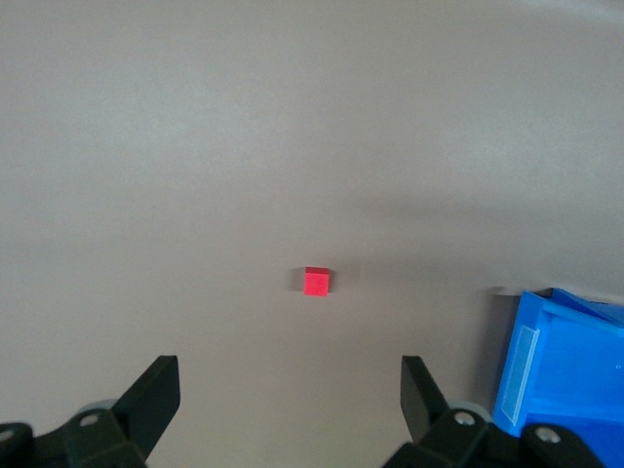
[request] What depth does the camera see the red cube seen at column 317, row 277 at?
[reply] about 0.564 meters
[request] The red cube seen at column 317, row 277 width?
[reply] about 0.036 meters
